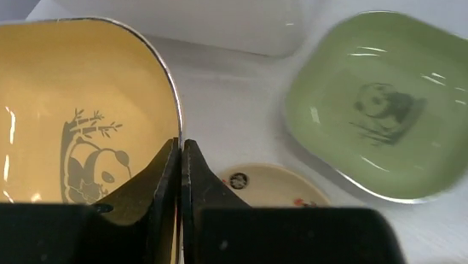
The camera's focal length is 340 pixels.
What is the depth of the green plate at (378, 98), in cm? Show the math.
Physical size ≈ 14.3 cm
Edges: (355, 183), (421, 22)
Size in the image = √((421 - 355)² + (183 - 22)²) = 174 px
Distance = focal length × physical size / size in the image = 340 × 14.3 / 174 = 27.9 cm
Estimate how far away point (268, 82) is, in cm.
33.8
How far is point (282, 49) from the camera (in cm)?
29.9
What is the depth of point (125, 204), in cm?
7.9
